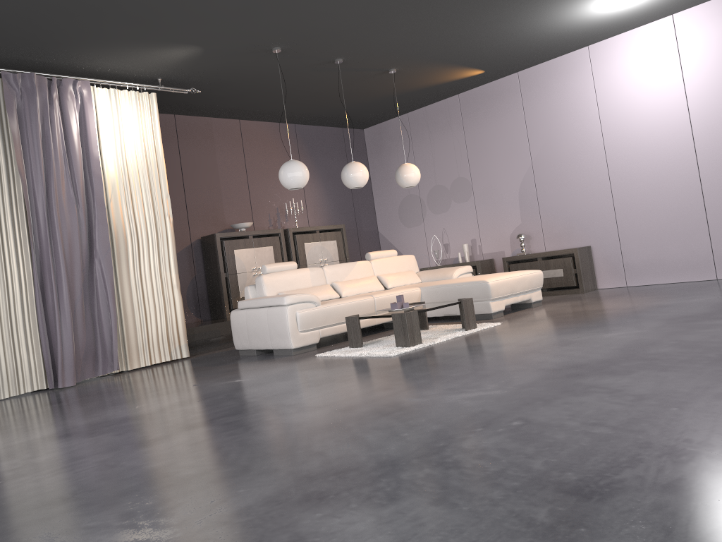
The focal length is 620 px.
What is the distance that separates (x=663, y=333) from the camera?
394 cm

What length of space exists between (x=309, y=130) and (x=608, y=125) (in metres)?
4.37

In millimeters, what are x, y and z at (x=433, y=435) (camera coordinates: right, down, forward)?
(277, 749, 2391)

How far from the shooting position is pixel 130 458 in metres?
2.71

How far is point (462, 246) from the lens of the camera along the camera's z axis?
9.28 metres

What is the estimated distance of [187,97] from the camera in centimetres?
748

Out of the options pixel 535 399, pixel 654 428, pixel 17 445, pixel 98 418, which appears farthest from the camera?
pixel 98 418

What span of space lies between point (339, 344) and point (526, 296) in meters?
2.12

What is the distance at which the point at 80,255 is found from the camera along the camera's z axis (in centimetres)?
579

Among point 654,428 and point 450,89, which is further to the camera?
point 450,89

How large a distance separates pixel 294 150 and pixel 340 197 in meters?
1.11

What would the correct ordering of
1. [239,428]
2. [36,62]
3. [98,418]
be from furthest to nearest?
[36,62]
[98,418]
[239,428]

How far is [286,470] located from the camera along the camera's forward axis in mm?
2220

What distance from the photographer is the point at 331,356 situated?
16.7 feet

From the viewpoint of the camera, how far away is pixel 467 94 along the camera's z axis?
903 centimetres

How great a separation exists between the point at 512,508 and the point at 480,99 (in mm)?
7850

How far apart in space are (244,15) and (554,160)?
4540 mm

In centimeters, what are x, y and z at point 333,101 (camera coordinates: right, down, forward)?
(-38, -190, 860)

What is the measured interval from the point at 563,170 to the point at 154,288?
5199mm

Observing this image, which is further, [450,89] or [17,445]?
[450,89]

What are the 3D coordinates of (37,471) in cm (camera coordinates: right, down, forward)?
(-141, 100, 272)

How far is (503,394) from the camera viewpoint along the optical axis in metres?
2.90

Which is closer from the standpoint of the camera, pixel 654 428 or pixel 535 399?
pixel 654 428
